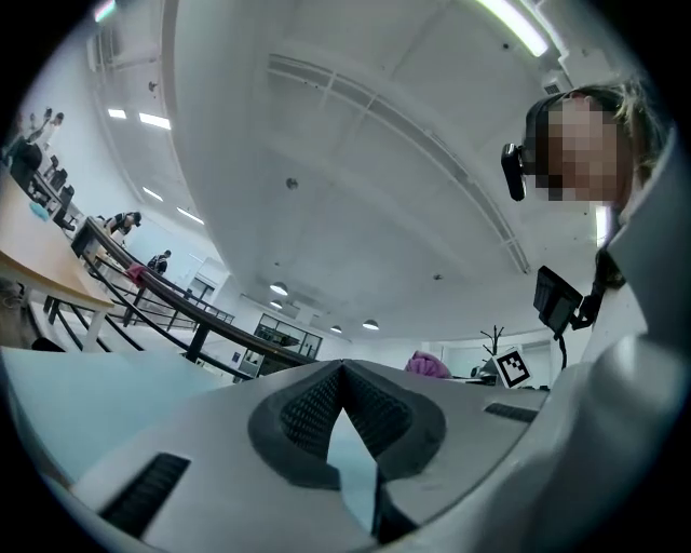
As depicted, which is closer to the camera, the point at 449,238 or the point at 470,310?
the point at 449,238

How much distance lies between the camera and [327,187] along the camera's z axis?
2.591 metres

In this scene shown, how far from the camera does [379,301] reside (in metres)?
4.743

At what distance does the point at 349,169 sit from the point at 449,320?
4437mm

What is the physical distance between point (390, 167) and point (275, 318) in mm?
6764

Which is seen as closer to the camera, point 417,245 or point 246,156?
point 246,156

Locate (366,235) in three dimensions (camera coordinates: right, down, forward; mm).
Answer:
(447, -809, 3193)

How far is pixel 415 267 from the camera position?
344.0 centimetres

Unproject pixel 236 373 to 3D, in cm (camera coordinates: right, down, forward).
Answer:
(-62.0, 56.1, 76.6)

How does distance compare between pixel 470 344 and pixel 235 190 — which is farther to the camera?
pixel 470 344

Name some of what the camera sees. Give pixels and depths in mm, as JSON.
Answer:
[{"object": "cloth", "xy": [427, 365], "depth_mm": 233}]

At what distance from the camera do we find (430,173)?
1.931m

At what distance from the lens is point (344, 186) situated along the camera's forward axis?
2.500m

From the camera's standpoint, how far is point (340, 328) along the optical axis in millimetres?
7010

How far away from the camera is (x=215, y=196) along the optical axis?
202.2 centimetres

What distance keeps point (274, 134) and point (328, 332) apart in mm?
7413

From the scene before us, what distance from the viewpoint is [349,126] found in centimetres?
173.9

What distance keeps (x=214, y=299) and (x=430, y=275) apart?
19.023 feet
